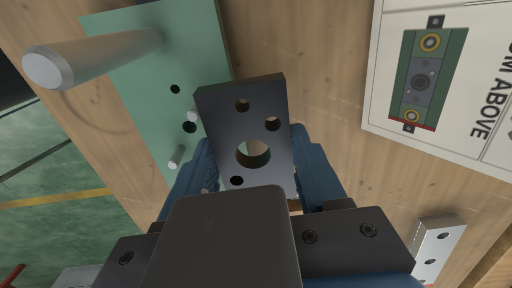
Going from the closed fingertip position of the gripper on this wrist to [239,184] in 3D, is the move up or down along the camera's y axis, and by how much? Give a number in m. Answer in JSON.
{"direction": "down", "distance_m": 0.031}

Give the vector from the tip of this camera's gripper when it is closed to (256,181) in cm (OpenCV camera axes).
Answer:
(0.3, 2.8, 0.3)

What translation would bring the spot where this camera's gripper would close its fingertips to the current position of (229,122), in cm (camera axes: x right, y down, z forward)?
(-1.5, -1.5, -2.5)

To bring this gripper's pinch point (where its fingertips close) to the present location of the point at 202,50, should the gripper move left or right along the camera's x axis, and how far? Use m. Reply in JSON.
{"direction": "left", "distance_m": 0.040}

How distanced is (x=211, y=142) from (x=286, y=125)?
5.2cm

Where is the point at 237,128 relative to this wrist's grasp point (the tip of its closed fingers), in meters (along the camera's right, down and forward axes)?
(-0.010, -0.012, -0.023)

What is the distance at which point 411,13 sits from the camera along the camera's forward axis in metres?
0.147

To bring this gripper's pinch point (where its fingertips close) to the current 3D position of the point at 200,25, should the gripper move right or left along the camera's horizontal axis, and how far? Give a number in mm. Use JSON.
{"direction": "left", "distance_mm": 39}

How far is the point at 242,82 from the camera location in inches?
5.00

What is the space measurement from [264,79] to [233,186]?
0.086 m

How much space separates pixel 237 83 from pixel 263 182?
0.078 meters

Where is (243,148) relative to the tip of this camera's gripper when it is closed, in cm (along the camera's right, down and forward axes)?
(-1.1, 0.3, 5.6)

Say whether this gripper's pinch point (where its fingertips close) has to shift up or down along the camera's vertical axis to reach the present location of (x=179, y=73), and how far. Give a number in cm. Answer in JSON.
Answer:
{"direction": "up", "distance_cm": 6.0}

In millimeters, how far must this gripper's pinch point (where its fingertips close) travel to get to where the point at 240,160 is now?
15

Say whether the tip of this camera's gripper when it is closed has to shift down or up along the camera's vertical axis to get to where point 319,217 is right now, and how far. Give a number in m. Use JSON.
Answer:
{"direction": "down", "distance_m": 0.023}

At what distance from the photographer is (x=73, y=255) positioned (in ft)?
6.199

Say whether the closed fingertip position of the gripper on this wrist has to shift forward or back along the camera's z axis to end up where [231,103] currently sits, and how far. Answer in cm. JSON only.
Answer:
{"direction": "back", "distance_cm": 3.2}

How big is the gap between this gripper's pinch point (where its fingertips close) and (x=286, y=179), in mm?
37

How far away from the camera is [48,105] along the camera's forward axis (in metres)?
0.210

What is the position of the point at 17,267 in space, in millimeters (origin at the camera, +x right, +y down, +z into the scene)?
(-2220, 1149, 1911)
